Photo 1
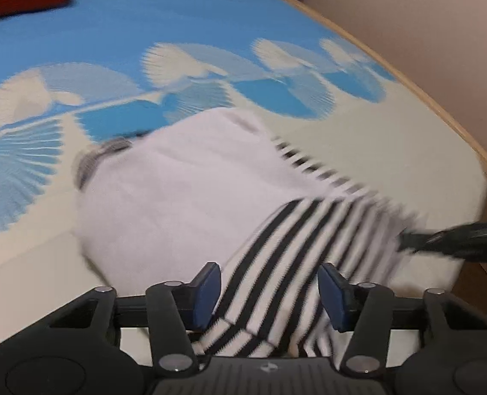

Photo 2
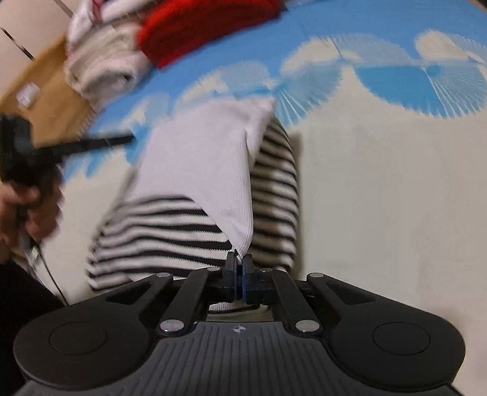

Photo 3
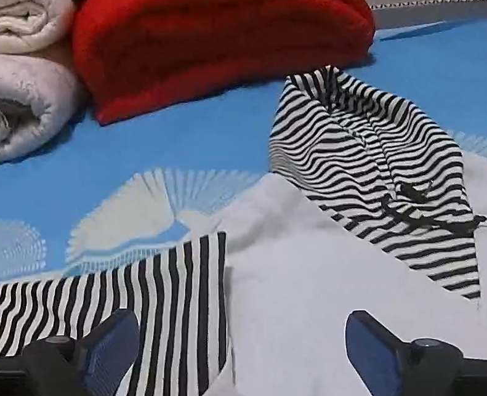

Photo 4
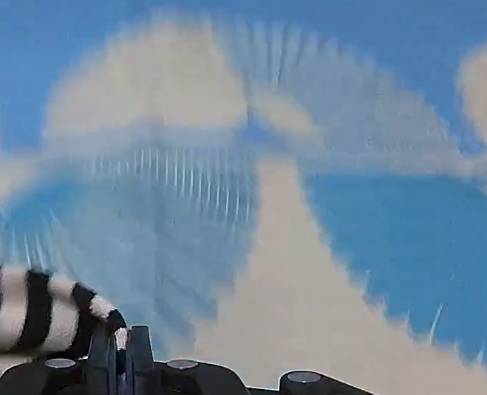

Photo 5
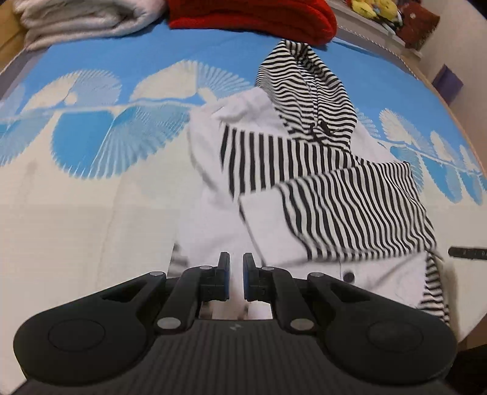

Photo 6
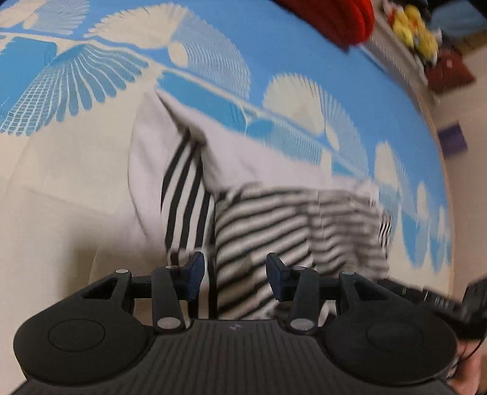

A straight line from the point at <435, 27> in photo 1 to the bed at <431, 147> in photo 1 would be 72.2 cm long.
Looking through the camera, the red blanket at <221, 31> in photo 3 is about 75.9 cm away.
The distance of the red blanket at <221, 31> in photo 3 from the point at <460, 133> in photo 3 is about 43.0 cm.
